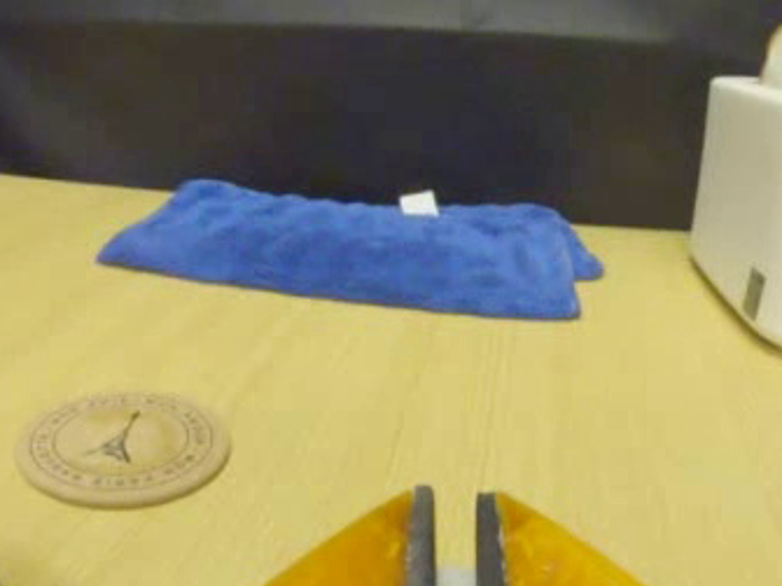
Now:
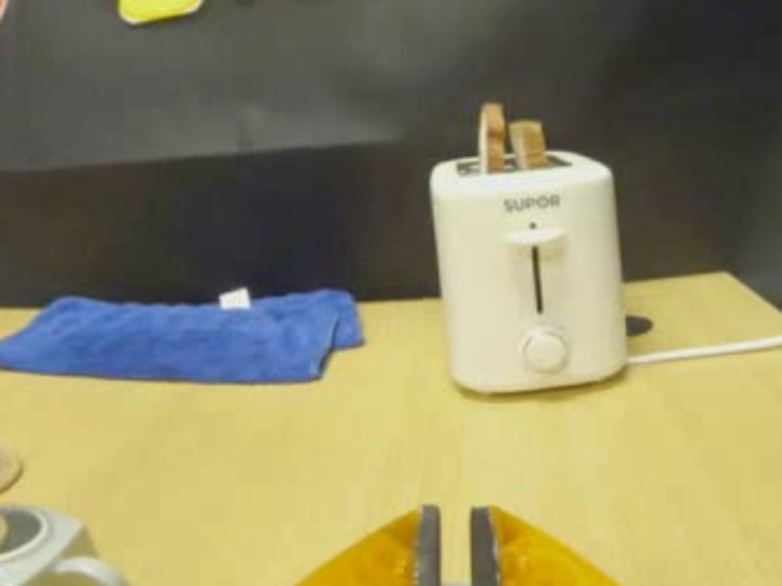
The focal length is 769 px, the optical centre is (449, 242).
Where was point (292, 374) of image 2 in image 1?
[547, 309]
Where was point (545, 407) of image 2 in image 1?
out of view
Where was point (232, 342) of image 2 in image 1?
[449, 259]
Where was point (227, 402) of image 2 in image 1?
[474, 339]
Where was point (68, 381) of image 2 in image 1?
[239, 293]
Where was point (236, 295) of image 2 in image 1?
[421, 198]
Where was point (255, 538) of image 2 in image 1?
[660, 535]
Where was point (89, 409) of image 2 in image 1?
[290, 326]
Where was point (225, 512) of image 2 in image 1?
[587, 494]
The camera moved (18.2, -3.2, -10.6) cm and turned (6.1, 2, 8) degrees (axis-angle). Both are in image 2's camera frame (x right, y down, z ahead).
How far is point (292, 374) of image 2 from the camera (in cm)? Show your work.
In image 1: (547, 309)
Lens distortion: too large to triangulate
Depth ~ 59.3 cm
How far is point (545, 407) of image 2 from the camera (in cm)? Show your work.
In image 1: out of view, so can't triangulate
Depth ~ 50.4 cm
